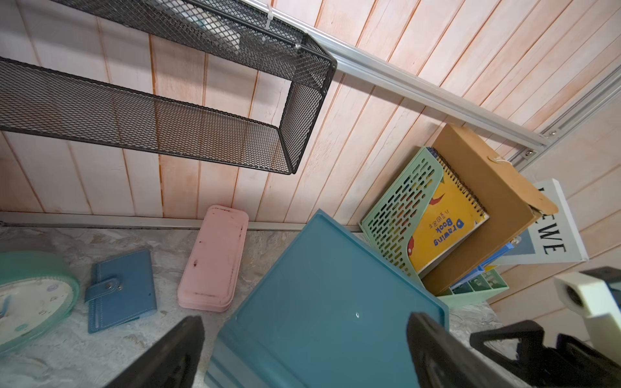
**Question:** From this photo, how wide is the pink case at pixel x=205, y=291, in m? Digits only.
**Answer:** 0.087

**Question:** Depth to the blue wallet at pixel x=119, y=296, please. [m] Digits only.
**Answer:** 0.327

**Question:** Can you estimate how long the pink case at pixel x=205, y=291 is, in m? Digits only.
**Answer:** 0.196

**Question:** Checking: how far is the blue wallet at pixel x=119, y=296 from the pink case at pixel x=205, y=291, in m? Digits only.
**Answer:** 0.119

